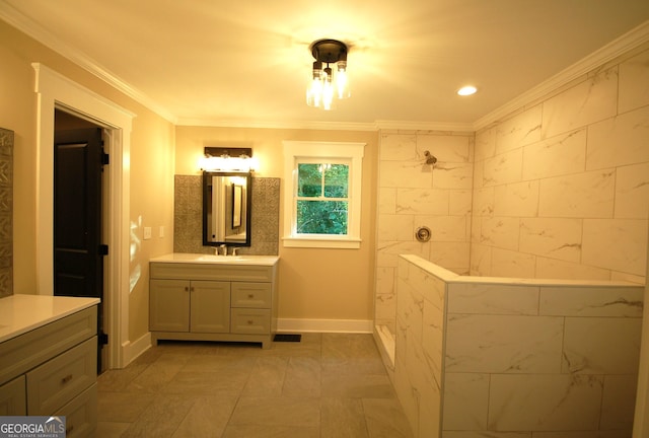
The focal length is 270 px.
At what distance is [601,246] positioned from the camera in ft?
5.46

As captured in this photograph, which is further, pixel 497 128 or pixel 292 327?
pixel 292 327

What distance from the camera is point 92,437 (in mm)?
1571

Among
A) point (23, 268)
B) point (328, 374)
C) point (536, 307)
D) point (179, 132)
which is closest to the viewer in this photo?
point (536, 307)

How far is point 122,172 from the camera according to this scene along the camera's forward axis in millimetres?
2328

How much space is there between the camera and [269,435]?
5.68 feet

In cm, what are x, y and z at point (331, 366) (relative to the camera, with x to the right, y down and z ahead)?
(6, 139, 253)

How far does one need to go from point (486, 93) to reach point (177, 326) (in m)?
3.68

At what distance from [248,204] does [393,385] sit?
2341 mm

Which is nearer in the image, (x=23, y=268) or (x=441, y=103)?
(x=23, y=268)

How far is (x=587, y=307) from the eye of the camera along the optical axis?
1.33 meters

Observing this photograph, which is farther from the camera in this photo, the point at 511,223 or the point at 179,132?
the point at 179,132

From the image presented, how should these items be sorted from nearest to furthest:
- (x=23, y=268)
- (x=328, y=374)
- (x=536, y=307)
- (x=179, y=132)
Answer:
1. (x=536, y=307)
2. (x=23, y=268)
3. (x=328, y=374)
4. (x=179, y=132)

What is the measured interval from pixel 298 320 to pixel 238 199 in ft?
5.32

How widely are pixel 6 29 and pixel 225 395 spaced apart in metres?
2.68

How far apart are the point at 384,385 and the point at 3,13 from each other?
3461 mm

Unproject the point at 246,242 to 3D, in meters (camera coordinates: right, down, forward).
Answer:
(-0.92, 0.28, 3.19)

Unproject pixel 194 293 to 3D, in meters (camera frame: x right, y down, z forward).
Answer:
(-1.34, 0.77, 2.77)

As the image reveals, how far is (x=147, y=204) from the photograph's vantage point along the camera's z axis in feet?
8.87

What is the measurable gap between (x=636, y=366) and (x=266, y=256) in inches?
116

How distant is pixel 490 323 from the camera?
134cm

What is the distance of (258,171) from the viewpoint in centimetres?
321

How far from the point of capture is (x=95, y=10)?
1.47 metres
